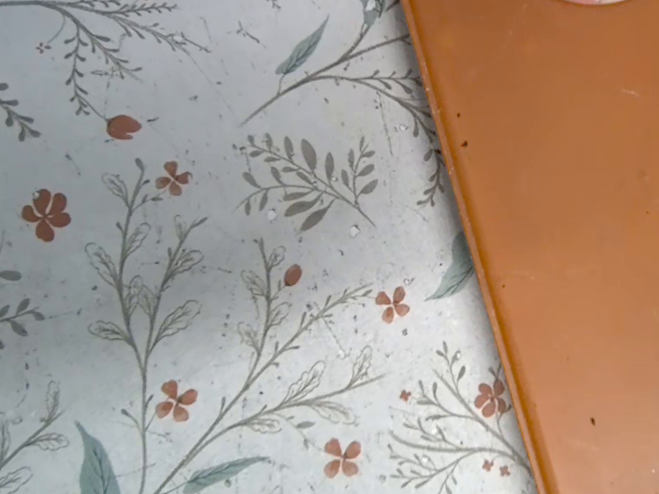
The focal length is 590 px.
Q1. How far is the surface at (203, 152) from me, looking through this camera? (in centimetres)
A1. 23.6 centimetres from the camera.

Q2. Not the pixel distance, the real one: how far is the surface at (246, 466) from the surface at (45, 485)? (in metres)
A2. About 0.068 metres apart.

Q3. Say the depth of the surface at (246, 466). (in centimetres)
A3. The surface at (246, 466) sits about 22.6 centimetres away.

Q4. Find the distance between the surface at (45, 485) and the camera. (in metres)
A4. Depth: 0.235 metres.

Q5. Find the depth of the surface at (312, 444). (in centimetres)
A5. Looks like 22.3 centimetres.

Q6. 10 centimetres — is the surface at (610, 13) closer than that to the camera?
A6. no

